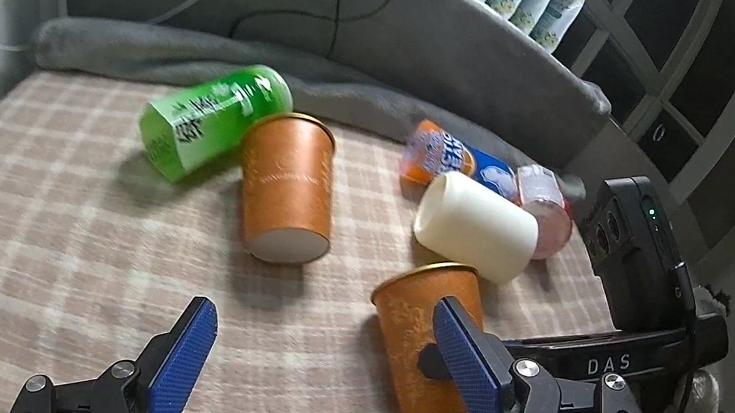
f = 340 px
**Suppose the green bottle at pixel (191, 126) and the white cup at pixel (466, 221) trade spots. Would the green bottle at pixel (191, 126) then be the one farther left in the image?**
no

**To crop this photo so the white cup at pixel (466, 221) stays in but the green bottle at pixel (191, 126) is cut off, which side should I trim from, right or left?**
left

